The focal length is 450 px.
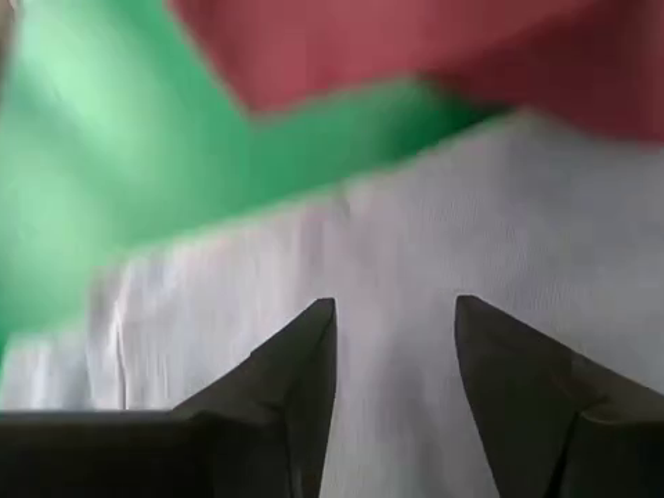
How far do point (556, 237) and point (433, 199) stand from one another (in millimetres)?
42

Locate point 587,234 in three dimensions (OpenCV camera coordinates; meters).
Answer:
(0.078, -0.004, 0.135)

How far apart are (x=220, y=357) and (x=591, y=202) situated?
138mm

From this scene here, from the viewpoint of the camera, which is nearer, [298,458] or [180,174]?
[298,458]

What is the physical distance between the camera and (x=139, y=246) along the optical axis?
9.74 inches

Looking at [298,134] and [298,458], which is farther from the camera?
[298,134]

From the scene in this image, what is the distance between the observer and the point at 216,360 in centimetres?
17.0

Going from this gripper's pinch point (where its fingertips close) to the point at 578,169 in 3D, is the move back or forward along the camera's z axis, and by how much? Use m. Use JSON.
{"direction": "forward", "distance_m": 0.034}

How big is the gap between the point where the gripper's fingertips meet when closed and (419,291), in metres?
0.043

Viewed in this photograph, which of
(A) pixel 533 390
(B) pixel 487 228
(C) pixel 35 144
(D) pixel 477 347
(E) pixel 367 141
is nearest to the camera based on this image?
(A) pixel 533 390

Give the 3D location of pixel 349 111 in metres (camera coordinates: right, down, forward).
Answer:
(0.009, -0.071, 0.233)

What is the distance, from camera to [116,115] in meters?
0.297

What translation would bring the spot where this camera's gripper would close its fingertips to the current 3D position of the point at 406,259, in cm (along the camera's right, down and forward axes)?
(1.1, -1.5, 4.5)

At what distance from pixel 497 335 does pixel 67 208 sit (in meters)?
0.279

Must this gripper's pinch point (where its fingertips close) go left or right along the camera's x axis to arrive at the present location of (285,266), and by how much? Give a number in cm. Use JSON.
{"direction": "left", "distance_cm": 3.2}

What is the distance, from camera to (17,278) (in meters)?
0.272

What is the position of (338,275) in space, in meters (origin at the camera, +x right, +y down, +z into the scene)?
(0.002, 0.010, 0.162)

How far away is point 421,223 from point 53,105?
11.86 inches

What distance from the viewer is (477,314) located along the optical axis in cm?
9.3

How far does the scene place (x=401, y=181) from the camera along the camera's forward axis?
0.163 m

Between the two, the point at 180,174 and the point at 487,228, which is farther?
the point at 180,174

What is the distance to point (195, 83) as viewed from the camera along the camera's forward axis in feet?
0.927

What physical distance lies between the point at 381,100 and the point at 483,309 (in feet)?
0.523

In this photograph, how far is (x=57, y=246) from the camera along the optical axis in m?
0.270

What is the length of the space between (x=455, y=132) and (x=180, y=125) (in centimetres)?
16.3

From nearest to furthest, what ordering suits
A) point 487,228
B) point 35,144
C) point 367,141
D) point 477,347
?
point 477,347, point 487,228, point 367,141, point 35,144

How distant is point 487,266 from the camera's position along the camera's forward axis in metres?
0.143
